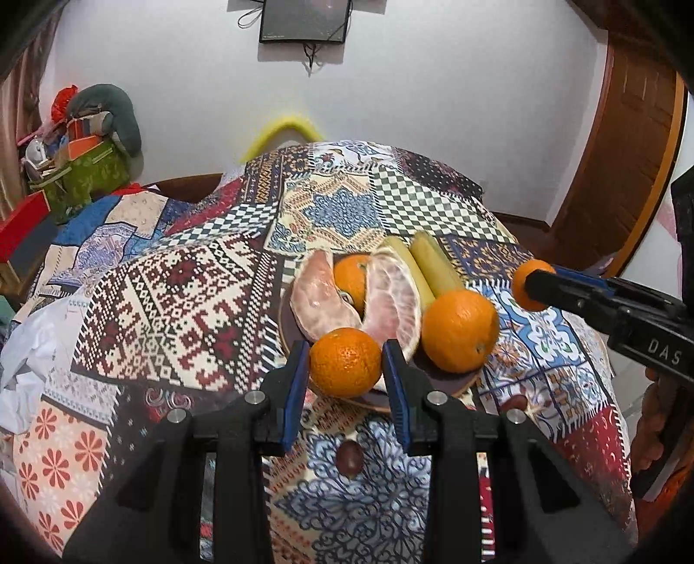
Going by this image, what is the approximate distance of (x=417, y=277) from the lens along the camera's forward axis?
25.1 centimetres

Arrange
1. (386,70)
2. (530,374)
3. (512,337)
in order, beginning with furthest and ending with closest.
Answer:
1. (386,70)
2. (512,337)
3. (530,374)

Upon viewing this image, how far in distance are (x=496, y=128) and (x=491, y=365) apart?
5.431 ft

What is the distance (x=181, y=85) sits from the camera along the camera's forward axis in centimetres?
86.6

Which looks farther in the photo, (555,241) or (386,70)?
(555,241)

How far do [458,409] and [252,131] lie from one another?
144.4 cm

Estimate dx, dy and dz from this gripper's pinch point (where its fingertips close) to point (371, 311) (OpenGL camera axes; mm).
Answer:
(17, 11, -67)

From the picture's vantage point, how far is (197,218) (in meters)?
0.411

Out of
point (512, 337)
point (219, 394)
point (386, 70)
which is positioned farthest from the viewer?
point (386, 70)

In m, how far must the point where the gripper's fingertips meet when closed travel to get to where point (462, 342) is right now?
0.093

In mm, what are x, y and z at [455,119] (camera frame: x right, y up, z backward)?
(608, 905, -1229)

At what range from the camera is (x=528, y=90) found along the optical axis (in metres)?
1.051

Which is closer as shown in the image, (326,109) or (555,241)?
(326,109)

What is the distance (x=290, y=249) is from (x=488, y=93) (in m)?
1.557

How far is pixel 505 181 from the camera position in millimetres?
1545

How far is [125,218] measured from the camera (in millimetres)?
586

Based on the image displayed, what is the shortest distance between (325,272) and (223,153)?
1338 mm

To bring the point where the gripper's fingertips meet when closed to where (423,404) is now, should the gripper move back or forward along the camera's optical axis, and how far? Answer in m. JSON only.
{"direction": "back", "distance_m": 0.054}

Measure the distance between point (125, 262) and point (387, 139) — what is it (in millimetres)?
1380

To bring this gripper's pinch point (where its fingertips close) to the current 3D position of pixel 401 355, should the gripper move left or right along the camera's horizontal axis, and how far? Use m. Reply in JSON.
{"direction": "right", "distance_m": 0.022}

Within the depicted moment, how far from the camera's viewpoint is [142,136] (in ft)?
3.203

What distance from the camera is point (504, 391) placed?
0.194 meters

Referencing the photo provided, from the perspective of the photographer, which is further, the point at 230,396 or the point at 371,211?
the point at 371,211

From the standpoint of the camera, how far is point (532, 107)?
113.5cm

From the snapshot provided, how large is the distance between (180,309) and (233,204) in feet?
0.952

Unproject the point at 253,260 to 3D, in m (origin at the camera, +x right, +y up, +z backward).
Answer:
(-0.107, 0.022, -0.288)

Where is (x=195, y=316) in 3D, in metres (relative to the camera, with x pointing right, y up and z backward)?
(-0.136, -0.033, -0.209)
